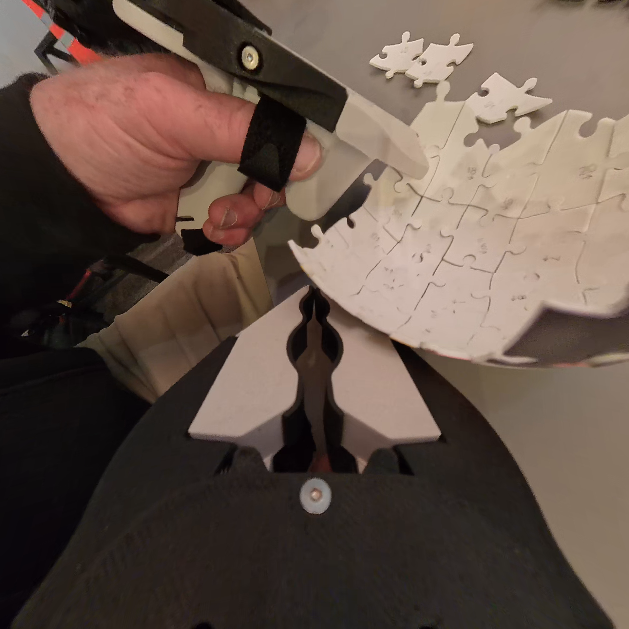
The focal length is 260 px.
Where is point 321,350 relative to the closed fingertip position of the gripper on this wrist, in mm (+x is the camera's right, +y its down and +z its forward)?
(3, 37, 8)

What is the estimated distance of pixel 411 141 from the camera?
0.123m

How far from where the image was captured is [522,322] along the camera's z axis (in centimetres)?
9.2

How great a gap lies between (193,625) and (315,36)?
373 millimetres

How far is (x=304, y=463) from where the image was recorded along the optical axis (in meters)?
0.149

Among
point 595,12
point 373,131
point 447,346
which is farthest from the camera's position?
point 595,12

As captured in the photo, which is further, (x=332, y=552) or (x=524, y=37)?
(x=524, y=37)

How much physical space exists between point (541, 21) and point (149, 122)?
224 mm

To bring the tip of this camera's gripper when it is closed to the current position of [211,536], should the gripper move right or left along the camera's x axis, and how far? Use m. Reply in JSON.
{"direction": "left", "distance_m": 0.018}

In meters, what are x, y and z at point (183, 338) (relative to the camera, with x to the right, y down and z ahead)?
(-0.125, 0.023, 0.253)

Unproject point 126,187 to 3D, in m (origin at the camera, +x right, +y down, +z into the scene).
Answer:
(-0.086, -0.058, 0.121)

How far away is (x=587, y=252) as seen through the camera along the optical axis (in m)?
0.094

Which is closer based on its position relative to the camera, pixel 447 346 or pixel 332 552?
pixel 332 552

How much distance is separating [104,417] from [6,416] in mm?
44

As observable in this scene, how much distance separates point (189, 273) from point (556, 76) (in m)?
0.310

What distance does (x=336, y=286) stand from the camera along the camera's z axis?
11.0 centimetres

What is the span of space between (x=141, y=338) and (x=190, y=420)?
238 mm

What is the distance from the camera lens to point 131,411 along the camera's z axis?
192mm

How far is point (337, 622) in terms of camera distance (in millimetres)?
37

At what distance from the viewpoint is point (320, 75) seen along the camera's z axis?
3.81 inches

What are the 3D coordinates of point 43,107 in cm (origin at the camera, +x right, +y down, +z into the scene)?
(-10.5, -8.0, 10.3)

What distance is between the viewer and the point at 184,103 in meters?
0.104

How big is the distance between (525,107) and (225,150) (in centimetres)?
15.9

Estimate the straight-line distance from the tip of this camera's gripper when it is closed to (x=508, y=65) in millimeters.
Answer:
174

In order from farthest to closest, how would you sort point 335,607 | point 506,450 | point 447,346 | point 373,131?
point 373,131 → point 447,346 → point 506,450 → point 335,607

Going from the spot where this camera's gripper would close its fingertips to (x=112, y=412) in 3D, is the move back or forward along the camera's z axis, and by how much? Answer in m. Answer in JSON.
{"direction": "forward", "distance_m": 0.024}

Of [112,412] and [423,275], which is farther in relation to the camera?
[112,412]
